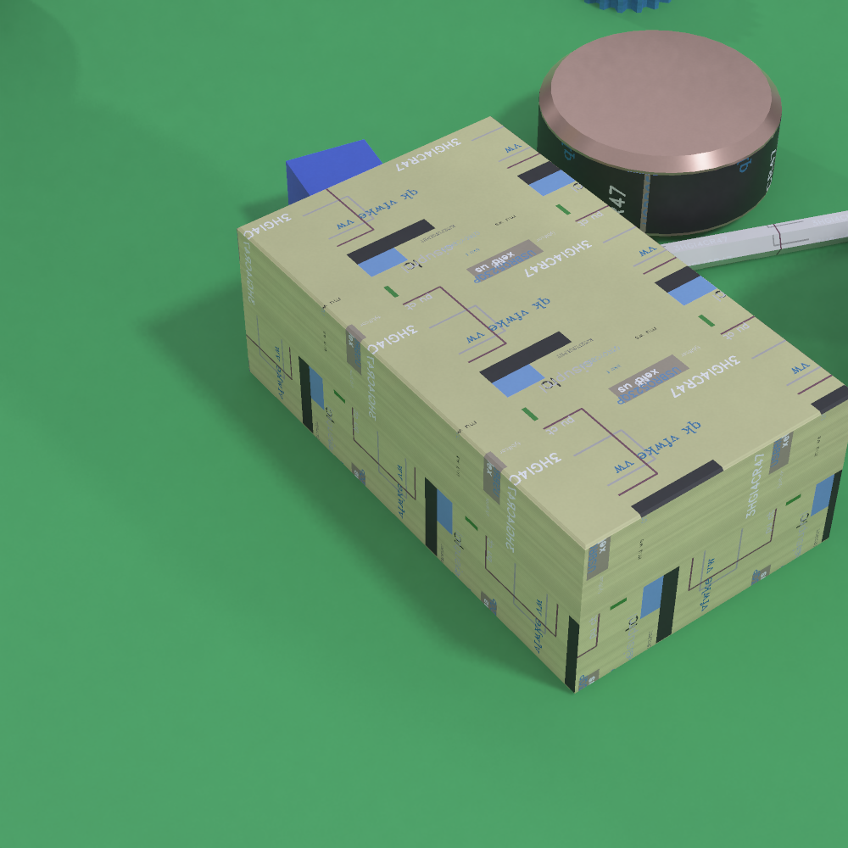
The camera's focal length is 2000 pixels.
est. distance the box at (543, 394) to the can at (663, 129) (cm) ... 17
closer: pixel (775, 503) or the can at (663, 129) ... pixel (775, 503)
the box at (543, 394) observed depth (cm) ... 55
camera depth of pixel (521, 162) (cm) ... 63
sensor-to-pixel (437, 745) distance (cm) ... 54
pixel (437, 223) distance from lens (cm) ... 61
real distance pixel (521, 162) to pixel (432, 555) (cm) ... 13
